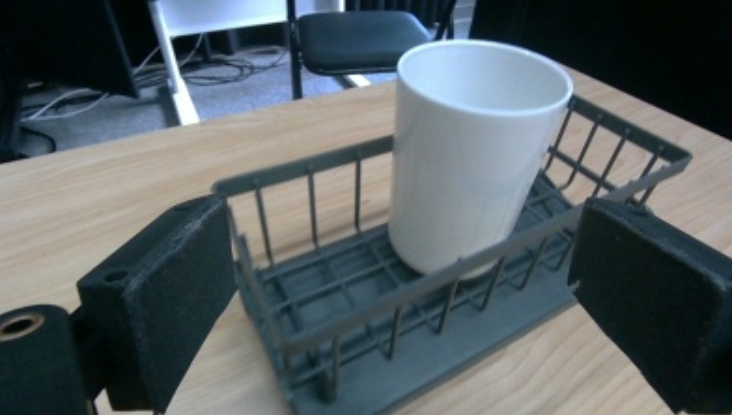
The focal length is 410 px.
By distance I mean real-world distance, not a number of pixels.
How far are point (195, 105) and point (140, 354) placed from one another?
69.17 inches

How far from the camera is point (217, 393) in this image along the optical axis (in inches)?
8.44

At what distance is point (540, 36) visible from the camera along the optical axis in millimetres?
1280

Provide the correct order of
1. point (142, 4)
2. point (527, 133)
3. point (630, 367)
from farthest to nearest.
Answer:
point (142, 4)
point (630, 367)
point (527, 133)

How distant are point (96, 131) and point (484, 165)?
1.718m

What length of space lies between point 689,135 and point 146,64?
1.963 metres

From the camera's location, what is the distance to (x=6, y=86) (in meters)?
1.386

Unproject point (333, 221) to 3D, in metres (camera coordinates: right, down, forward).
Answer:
(-0.025, 0.011, 0.312)

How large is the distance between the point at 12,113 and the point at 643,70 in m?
1.919

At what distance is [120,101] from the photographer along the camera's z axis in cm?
165.5

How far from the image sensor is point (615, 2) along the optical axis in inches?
40.99

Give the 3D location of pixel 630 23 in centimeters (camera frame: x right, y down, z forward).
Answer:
(67.2, -46.8, 102.0)

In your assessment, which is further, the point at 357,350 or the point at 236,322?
the point at 236,322

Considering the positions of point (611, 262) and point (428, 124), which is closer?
point (611, 262)

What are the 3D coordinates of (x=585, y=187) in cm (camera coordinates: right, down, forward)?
(19.2, -1.7, 35.4)

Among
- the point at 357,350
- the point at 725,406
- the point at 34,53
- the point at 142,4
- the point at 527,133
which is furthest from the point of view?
the point at 142,4

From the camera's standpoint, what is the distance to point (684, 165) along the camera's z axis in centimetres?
20.9

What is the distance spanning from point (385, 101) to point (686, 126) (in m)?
0.331

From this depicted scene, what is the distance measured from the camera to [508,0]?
1.283 m

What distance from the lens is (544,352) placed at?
23.8cm

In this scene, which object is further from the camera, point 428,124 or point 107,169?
point 107,169

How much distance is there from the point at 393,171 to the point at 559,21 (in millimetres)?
1273

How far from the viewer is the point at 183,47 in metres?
1.835
